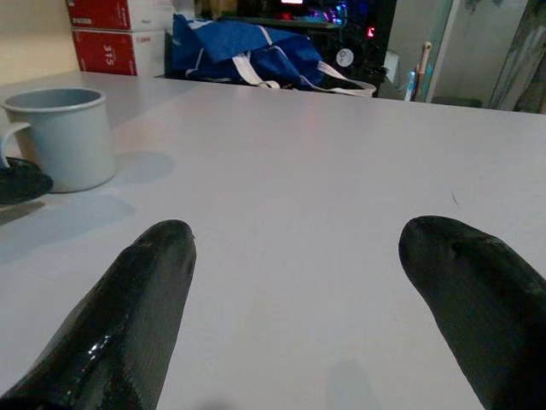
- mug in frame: Yes
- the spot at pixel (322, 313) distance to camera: 208 millimetres
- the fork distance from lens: Not visible
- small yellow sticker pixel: Can't see any small yellow sticker
